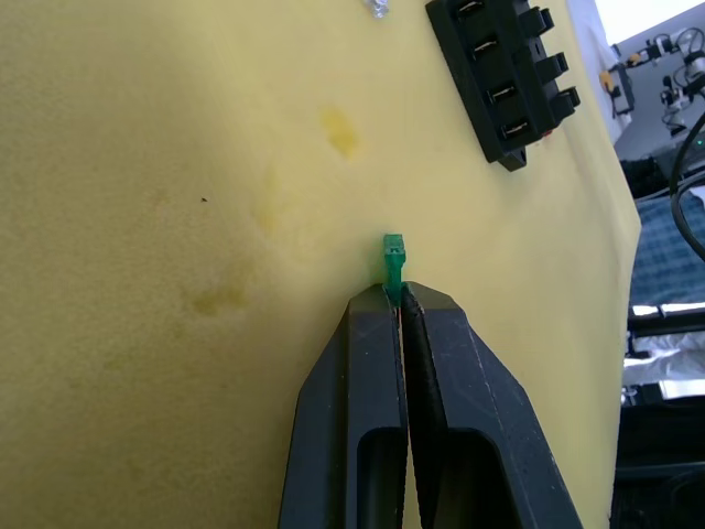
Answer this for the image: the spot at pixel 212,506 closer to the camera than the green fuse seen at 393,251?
yes
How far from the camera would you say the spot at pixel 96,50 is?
6.7 centimetres
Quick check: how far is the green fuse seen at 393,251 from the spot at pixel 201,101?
5.0 centimetres
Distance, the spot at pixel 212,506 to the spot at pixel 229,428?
1.1 centimetres
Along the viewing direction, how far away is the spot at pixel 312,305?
8.6 centimetres
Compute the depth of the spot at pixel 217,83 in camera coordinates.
8.2 centimetres
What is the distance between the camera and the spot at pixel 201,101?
7.9 centimetres
